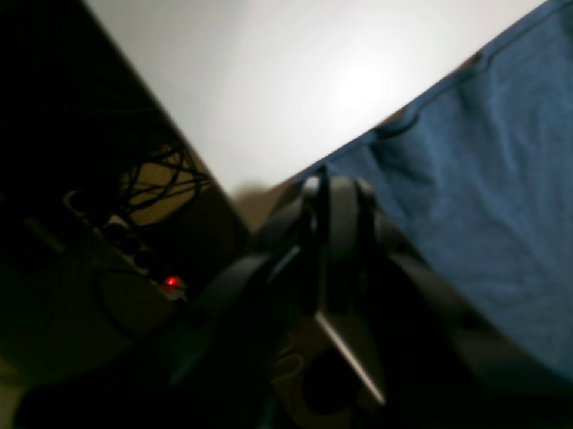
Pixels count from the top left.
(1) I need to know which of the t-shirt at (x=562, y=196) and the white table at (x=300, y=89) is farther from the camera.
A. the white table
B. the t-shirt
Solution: B. the t-shirt
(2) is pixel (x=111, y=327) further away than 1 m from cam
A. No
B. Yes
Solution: A. No
